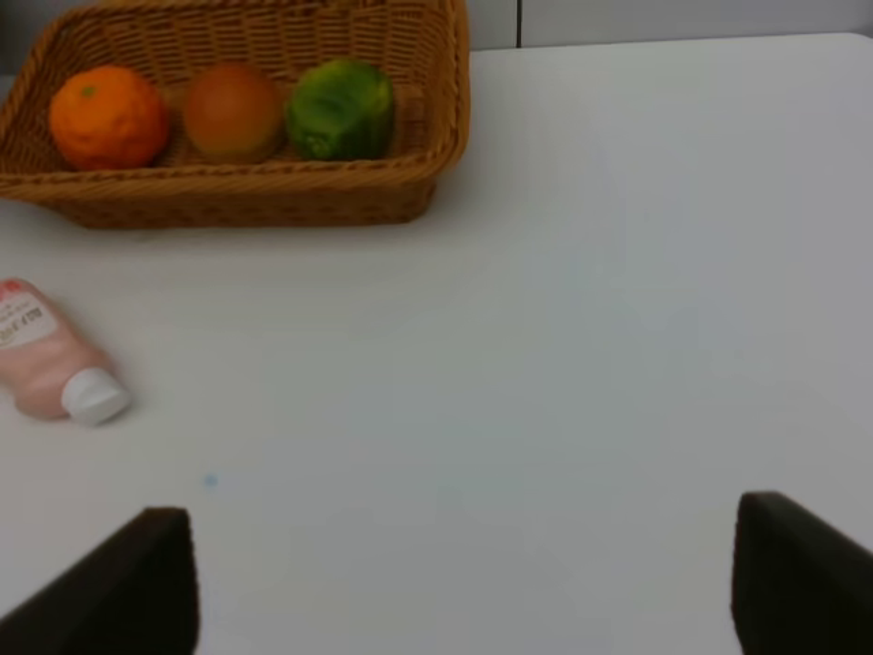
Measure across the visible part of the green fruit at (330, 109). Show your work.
True size ≈ 6.6 cm
Edges: (285, 109), (393, 109)
Size in the image = 393 - 285 = 108 px
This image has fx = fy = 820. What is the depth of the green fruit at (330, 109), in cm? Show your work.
Depth = focal length × true size / size in the image = 820 × 6.6 / 108 = 50.1 cm
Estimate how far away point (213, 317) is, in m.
0.483
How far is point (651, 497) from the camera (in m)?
0.389
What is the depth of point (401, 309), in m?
0.476
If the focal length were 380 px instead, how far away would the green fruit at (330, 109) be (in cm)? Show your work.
Depth = focal length × true size / size in the image = 380 × 6.6 / 108 = 23.2 cm
